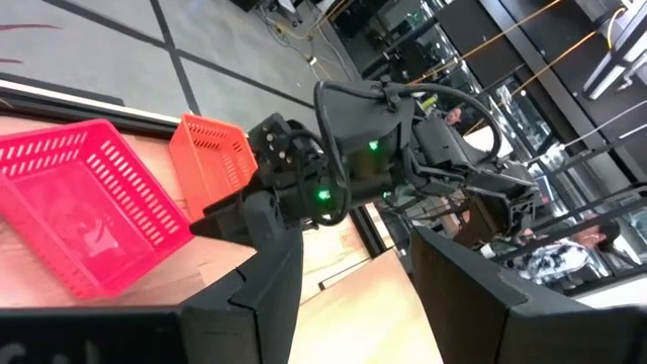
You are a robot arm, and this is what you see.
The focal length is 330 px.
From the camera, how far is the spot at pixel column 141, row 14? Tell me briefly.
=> The depth is 6.5 ft.
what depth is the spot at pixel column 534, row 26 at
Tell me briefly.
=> 13.6 ft or so.
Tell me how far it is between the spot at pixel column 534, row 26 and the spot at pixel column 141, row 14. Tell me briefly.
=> Around 14.7 ft.
